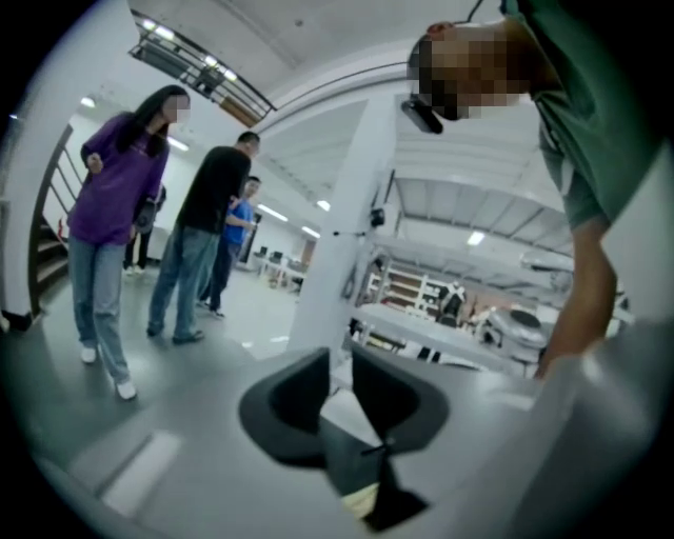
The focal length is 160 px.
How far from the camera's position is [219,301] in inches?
62.26

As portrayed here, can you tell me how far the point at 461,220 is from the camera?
1.047 metres

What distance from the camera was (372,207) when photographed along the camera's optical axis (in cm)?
86.6

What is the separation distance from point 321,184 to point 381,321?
10.595ft

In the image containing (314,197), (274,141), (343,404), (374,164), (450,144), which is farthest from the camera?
(314,197)

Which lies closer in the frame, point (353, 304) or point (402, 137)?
point (353, 304)

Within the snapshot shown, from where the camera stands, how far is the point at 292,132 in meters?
1.542

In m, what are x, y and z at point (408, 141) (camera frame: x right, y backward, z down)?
(0.821, -1.476, -1.510)

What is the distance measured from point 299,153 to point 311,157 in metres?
0.207

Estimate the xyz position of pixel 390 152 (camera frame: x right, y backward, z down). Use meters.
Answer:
(0.366, -0.939, -0.831)

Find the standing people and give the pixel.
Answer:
(111, 211)

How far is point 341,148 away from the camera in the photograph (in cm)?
191.2

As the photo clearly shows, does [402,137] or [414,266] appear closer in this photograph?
[414,266]

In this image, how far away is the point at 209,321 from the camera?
137.5 cm

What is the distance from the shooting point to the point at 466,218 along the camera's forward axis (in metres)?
0.991

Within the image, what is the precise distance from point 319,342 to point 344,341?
0.635 m

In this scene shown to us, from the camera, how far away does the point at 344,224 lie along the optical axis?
81.2 cm

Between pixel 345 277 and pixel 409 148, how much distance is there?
1896 millimetres
